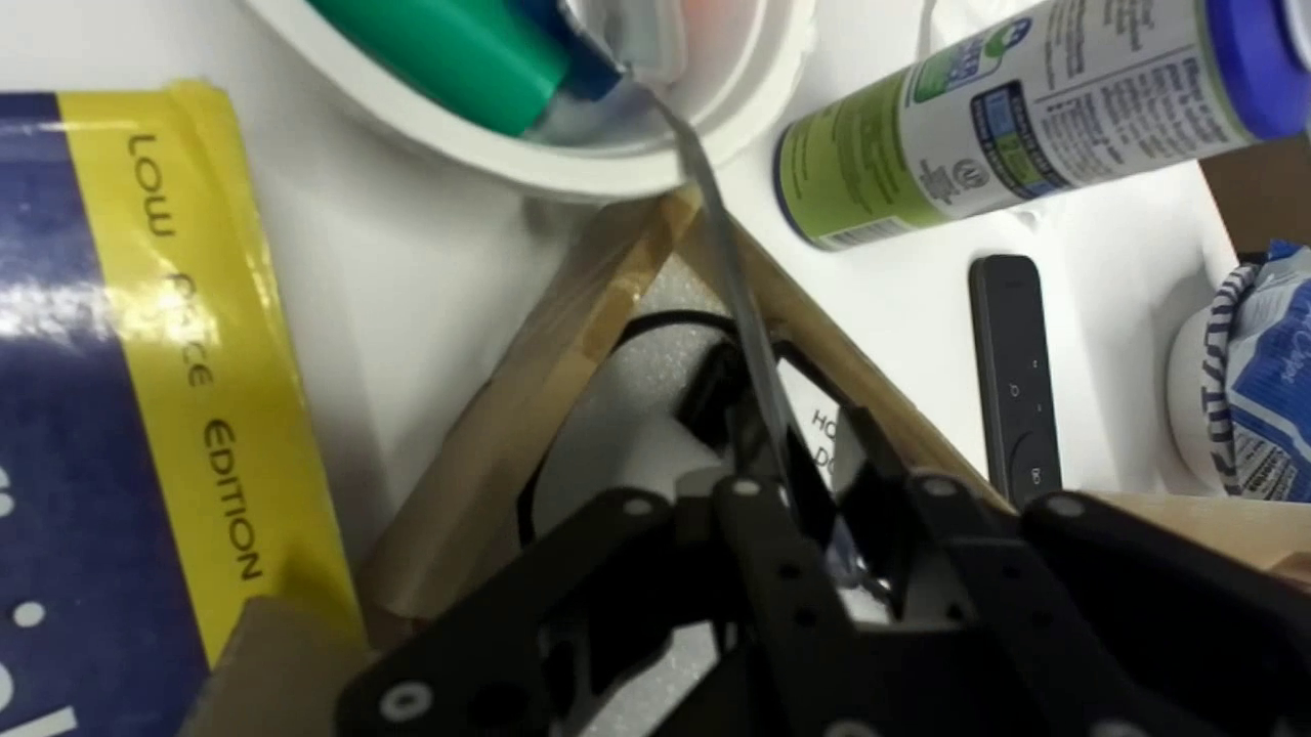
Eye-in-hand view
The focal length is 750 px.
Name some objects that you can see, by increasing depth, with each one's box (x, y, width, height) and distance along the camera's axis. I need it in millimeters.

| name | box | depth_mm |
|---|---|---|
| yellow and blue book | [0, 82, 363, 655] | 120 |
| green spray can | [773, 0, 538, 250] | 181 |
| white bowl | [243, 0, 573, 202] | 184 |
| black remote control | [970, 255, 92, 254] | 329 |
| blue snack bag | [1202, 242, 109, 261] | 362 |

